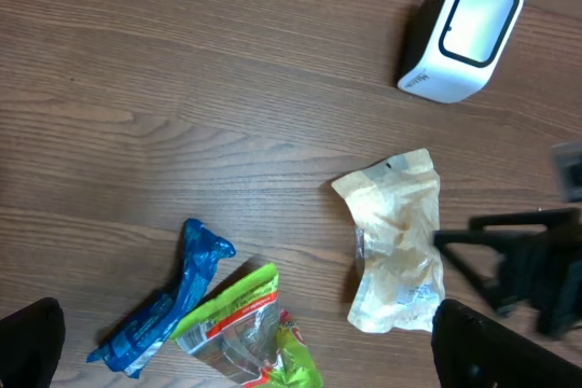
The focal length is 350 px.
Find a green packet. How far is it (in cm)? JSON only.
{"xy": [237, 333], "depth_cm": 34.6}
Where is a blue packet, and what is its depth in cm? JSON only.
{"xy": [129, 348], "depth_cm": 34.3}
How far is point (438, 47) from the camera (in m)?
0.383
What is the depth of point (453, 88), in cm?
41.5
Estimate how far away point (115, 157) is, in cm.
38.4
